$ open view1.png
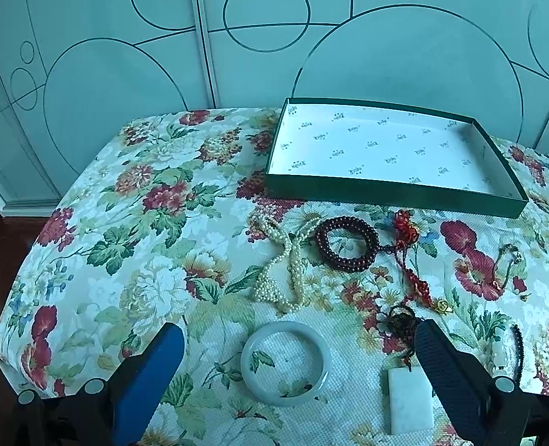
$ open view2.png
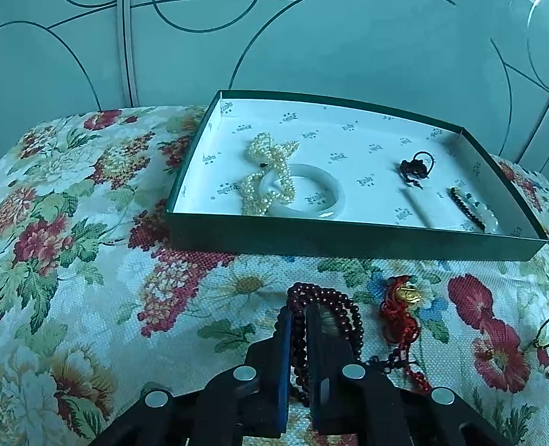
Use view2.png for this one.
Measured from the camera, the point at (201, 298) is 16.5 cm away.
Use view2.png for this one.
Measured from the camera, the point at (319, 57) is 34.2 cm away.
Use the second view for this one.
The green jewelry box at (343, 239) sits 17.8 cm from the camera.
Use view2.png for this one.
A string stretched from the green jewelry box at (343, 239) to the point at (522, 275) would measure 19.3 cm.
